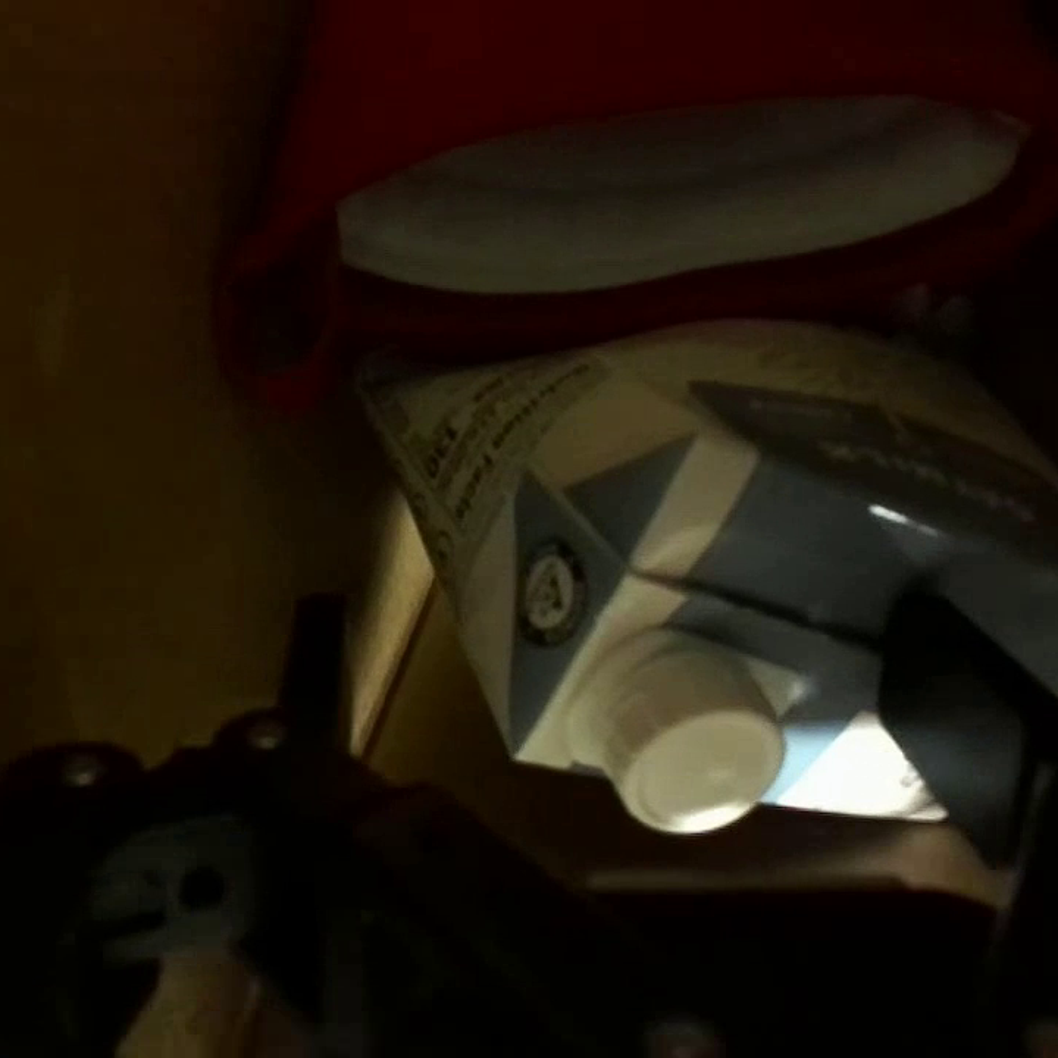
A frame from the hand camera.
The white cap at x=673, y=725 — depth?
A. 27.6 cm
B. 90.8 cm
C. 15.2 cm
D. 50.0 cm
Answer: C
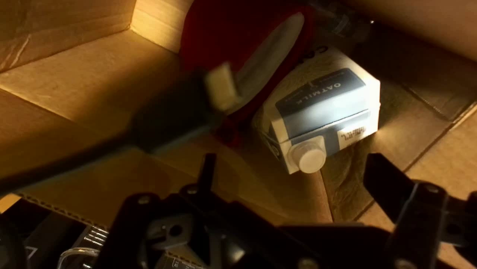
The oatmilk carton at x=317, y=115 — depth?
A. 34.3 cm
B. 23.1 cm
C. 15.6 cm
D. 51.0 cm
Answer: B
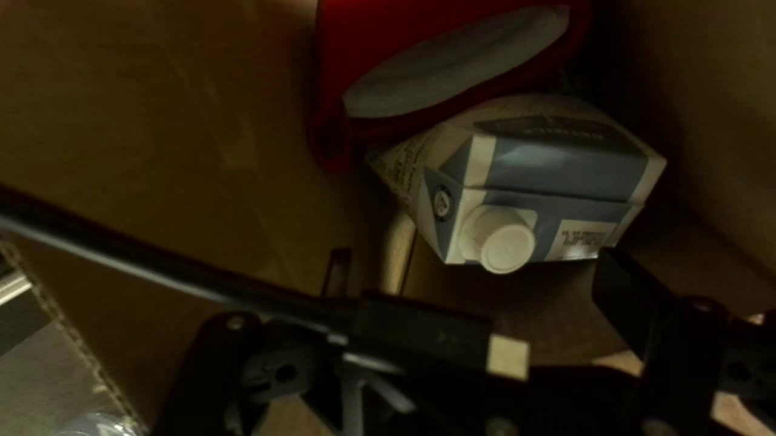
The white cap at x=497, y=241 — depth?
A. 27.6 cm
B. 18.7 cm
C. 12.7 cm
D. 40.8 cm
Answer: B
